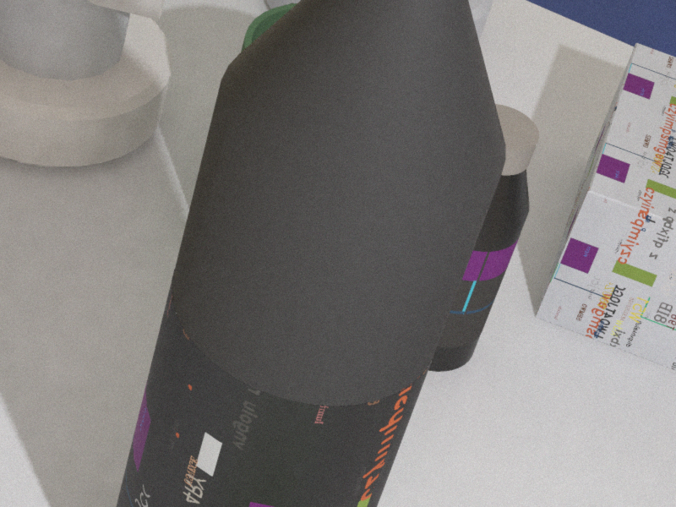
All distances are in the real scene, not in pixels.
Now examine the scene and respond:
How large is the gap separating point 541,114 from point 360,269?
1.555 feet

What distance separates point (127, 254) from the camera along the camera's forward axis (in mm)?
865

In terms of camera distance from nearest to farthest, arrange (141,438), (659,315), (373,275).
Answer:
(373,275) → (141,438) → (659,315)

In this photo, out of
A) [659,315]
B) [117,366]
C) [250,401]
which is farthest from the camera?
[659,315]

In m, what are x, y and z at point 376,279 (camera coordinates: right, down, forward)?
(0.011, 0.007, 0.568)

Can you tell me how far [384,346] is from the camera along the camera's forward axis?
590mm

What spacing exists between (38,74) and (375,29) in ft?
1.234

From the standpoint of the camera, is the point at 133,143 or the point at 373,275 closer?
the point at 373,275

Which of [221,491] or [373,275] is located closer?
[373,275]

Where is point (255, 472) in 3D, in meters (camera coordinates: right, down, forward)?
(-0.026, 0.069, 0.621)

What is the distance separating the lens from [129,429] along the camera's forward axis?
2.584 ft

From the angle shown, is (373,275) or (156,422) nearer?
(373,275)

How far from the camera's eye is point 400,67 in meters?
0.542

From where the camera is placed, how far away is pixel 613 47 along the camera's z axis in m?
1.086

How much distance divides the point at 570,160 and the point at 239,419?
0.426 metres

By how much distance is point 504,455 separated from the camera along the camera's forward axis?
0.827 meters

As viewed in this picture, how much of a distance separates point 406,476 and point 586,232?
0.141m

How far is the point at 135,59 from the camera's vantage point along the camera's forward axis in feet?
3.000

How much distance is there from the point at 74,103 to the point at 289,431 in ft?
1.032

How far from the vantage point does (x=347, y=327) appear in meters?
0.580

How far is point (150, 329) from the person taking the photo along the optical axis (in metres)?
0.833

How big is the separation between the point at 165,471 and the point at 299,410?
6.5cm

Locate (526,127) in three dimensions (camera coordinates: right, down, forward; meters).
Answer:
(0.077, -0.051, 0.799)
